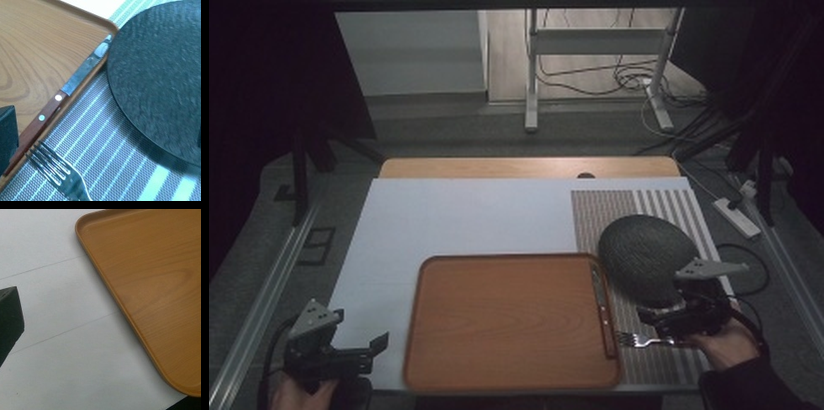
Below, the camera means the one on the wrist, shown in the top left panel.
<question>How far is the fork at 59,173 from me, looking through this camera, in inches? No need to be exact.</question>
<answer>7 in.</answer>
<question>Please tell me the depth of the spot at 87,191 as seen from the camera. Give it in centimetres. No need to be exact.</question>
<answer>16 cm.</answer>
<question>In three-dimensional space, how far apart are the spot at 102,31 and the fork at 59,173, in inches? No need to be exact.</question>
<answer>7 in.</answer>
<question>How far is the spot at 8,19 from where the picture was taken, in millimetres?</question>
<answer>266 mm.</answer>
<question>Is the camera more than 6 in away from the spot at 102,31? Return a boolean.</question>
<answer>True</answer>
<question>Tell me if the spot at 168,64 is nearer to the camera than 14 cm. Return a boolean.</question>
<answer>False</answer>
